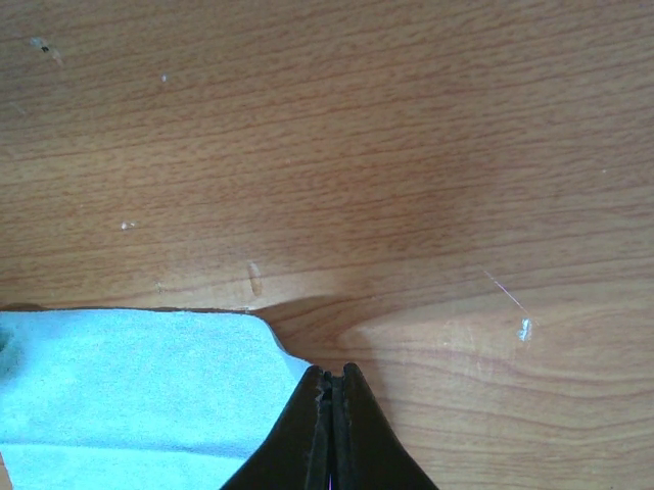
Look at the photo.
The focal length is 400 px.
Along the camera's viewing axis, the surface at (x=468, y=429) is 12 cm out.
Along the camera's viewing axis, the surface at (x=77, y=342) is 12 cm out.
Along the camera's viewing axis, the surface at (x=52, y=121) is 10 cm out.
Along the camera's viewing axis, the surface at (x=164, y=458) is 13 cm out.
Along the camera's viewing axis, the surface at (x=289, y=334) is 11 cm out.
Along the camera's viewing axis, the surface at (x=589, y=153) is 9 cm out.
